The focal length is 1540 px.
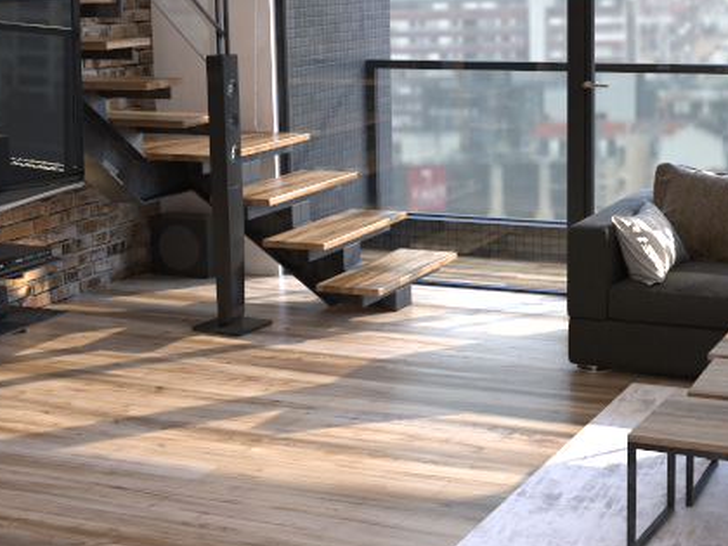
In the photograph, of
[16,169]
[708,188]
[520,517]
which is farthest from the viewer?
[708,188]

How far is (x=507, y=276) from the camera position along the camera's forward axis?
7429 millimetres

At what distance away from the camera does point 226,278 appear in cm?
674

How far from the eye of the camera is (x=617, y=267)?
5969 mm

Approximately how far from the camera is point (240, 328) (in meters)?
6.75

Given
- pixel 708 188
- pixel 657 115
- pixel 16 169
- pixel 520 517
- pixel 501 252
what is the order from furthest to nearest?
pixel 501 252 > pixel 657 115 > pixel 708 188 > pixel 16 169 > pixel 520 517

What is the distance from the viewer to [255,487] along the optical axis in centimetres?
479

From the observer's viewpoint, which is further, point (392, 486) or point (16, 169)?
point (16, 169)

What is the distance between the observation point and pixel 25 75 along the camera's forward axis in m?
5.58

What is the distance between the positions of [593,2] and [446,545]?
3.45m

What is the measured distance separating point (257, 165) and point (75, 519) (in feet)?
10.2

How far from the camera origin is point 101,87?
21.2 feet

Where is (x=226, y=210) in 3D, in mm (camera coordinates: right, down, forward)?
(-595, -271, 6671)

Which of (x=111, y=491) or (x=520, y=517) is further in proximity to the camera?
(x=111, y=491)

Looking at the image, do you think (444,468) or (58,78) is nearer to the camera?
(444,468)

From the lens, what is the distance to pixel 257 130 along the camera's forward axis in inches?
307

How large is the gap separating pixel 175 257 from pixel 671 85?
268 cm

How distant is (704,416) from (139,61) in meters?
4.47

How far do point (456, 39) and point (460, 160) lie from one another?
58 centimetres

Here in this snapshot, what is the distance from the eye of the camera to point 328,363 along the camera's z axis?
6.21 metres

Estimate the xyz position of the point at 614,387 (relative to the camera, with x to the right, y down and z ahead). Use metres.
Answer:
(0.94, 0.43, 5.77)

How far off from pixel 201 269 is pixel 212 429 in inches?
101

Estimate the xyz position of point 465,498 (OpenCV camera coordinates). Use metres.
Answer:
(0.31, 0.68, 4.65)
